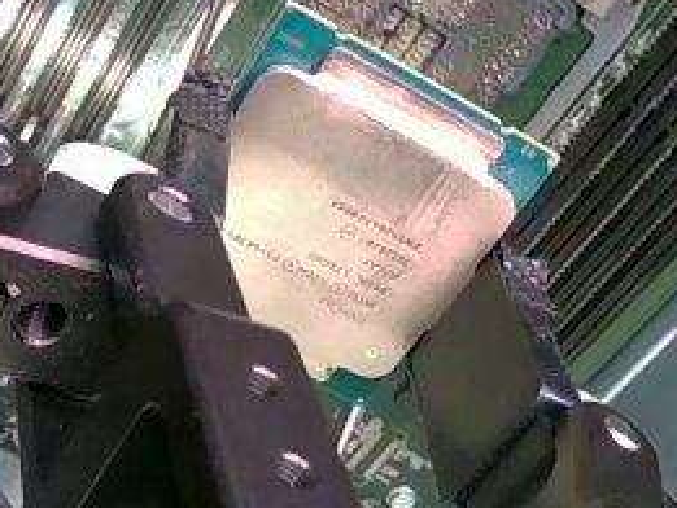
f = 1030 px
Along the viewing direction, how far away is the spot at column 639, row 405? Tell me briefly. Estimated at 24.4 cm.
Measure how far the spot at column 533, row 63 and the spot at column 639, row 405 are from each other. Answer in a sentence. I get 8.5 cm.
quick q: the spot at column 533, row 63 farther from cam than the spot at column 304, row 104? Write 1 for yes and 0 for no. 1
